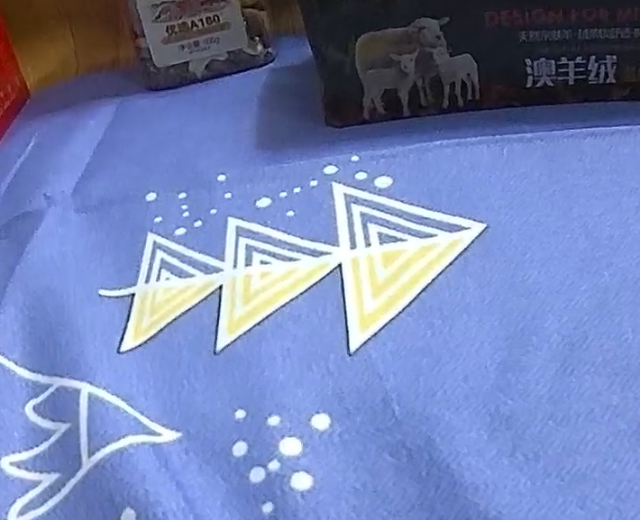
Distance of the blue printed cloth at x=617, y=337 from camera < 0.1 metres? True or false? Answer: false
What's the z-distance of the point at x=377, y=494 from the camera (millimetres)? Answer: Roughly 175 millimetres.
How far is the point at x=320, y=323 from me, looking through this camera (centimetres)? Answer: It's about 22.9 centimetres away.
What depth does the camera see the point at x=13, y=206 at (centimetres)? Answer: Around 33.4 centimetres.
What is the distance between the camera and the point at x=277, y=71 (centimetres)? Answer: The depth is 42.6 centimetres.
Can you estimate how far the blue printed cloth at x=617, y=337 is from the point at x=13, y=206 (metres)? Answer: About 0.296 metres apart.
